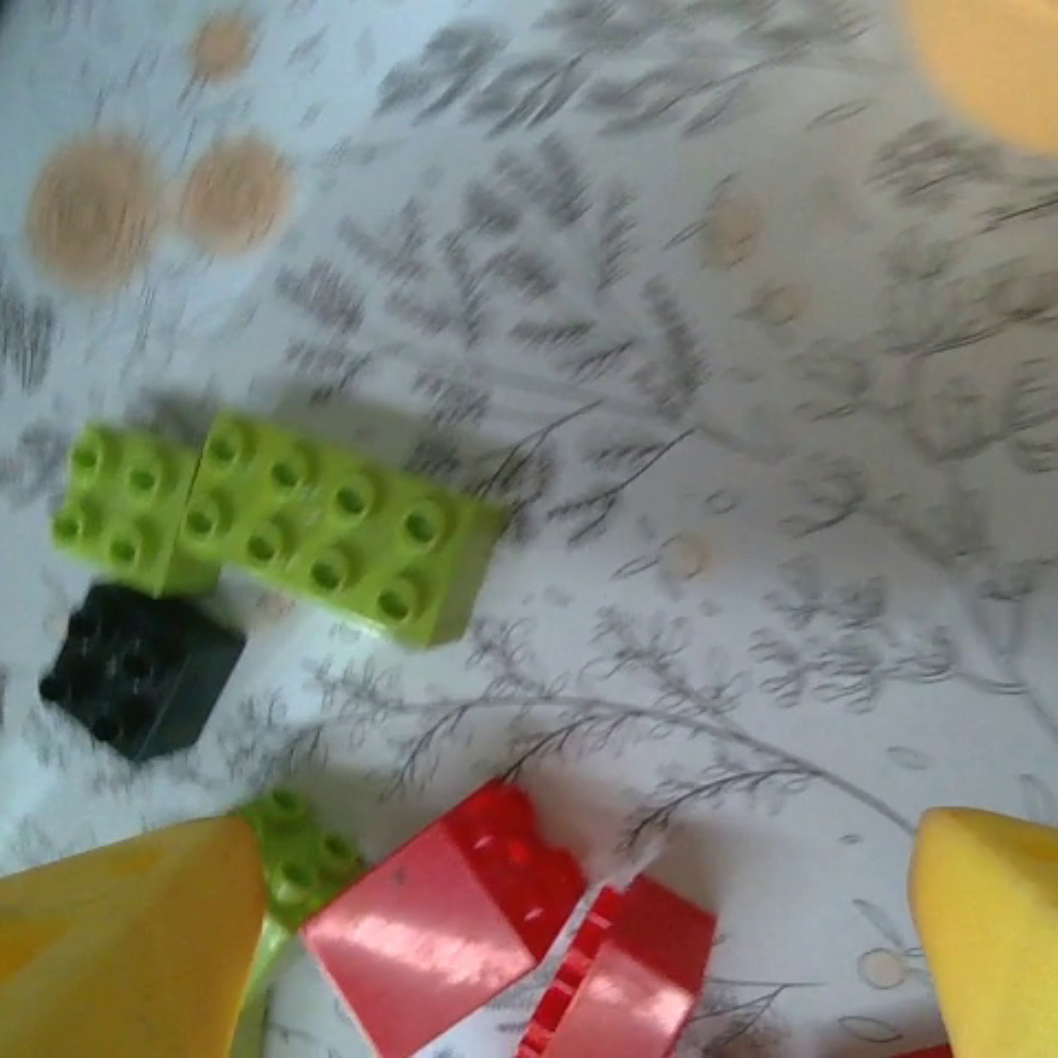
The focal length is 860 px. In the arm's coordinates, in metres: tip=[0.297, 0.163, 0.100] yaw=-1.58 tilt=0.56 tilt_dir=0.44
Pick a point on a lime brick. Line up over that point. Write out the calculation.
Lime brick: pixel (353, 534)
Going straight down, the gripper lands at: (694, 725)
Error right in the picture ~ -0.065 m
Error up in the picture ~ 0.040 m
Picture right, in the arm's axes = (cos(yaw), sin(yaw)) = (cos(-1.58), sin(-1.58)) = (-0.009, -1.000)
Picture up, in the arm's axes = (-sin(yaw), cos(yaw)) = (1.000, -0.009)
Move = error right * picture right + error up * picture up = -0.065 * (-0.009, -1.000) + 0.040 * (1.000, -0.009) = (0.041, 0.065) m
New position = tip + move = (0.297, 0.163) + (0.041, 0.065) = (0.338, 0.228) m
Distance to move = sqrt(0.041**2 + 0.065**2) = 0.077 m
Already lined up (within 0.02 m)? 0.077 >= 0.02, so no
